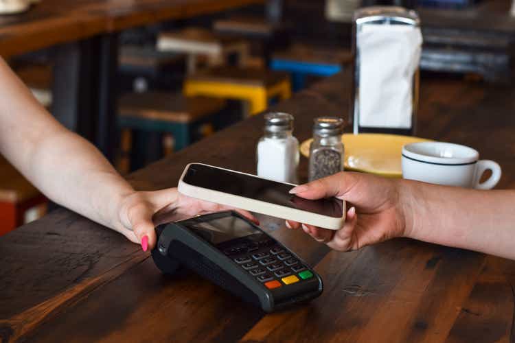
Taking the yellow plate and the white coffee cup seen at (448, 165) at their real sizes, the bigger is the yellow plate.
At full length, the white phone case measures close to 6.0 inches.
Of the card payment terminal and the white coffee cup seen at (448, 165), the more distant from the viewpoint is the white coffee cup.
At its longest, the napkin dispenser measures roughly 6.3 inches.
Of the pair the white phone case and the yellow plate, the one farther out is the yellow plate.
The distance between the lens and the smartphone is 44.0 inches.
The span of the smartphone along its longest direction is 6.0 inches.
